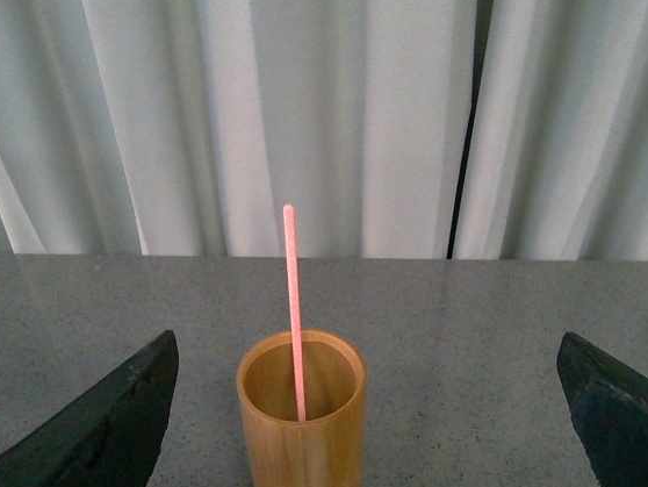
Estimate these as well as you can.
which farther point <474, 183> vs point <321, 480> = Point <474, 183>
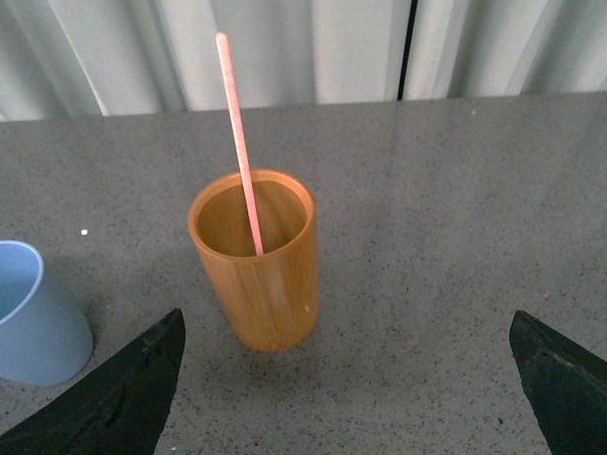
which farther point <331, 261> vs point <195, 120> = Point <195, 120>
